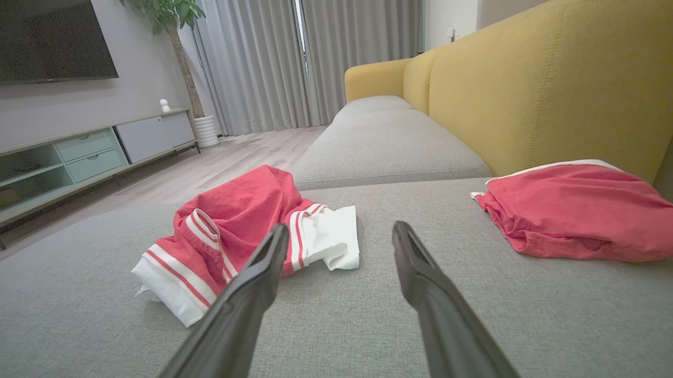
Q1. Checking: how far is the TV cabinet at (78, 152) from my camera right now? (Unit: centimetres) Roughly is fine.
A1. 172 centimetres

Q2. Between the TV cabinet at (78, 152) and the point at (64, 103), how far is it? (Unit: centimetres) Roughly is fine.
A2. 58 centimetres

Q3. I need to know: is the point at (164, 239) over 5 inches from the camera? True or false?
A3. True

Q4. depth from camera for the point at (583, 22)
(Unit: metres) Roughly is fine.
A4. 0.43 metres

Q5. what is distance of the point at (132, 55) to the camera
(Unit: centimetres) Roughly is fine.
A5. 250 centimetres

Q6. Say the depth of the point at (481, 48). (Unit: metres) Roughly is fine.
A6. 0.74 metres

